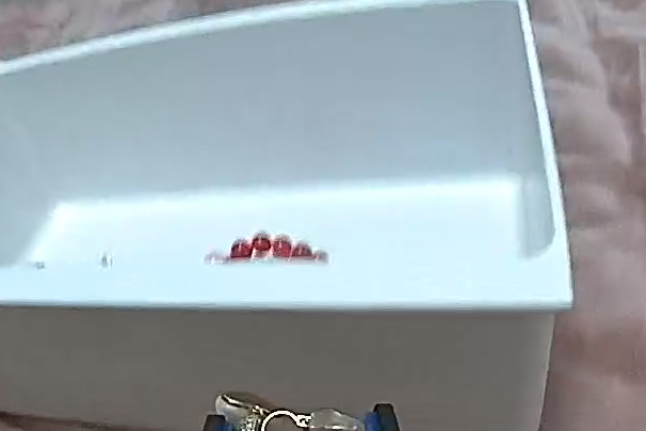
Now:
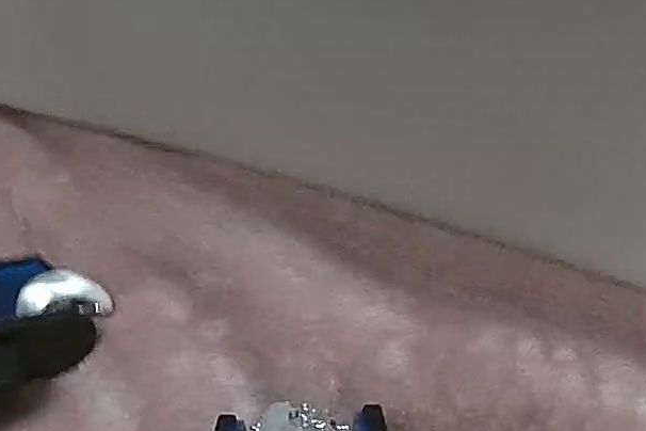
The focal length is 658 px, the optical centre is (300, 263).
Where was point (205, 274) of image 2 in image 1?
out of view
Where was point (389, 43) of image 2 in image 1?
[216, 357]
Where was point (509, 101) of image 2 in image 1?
[287, 372]
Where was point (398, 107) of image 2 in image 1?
[236, 385]
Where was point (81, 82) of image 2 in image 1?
[55, 395]
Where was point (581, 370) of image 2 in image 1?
out of view
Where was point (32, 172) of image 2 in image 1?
out of view
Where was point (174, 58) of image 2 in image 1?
[109, 377]
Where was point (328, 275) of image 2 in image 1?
out of view
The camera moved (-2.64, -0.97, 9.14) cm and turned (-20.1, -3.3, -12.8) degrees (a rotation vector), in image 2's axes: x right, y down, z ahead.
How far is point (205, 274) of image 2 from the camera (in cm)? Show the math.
In image 1: out of view, so can't triangulate
Depth by eye: about 15.7 cm
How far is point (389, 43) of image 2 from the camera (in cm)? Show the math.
In image 1: (216, 357)
Lens distortion: too large to triangulate
Depth by eye: about 10.1 cm
